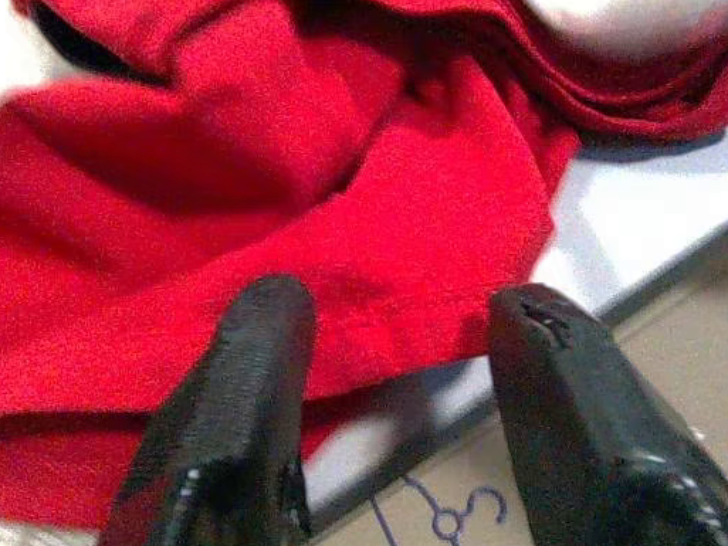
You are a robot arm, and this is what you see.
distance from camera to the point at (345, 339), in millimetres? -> 114 millimetres
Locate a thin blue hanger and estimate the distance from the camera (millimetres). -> I can't answer that: there isn't a thin blue hanger in the photo.
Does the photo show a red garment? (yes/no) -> yes
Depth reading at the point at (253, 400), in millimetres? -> 65 millimetres
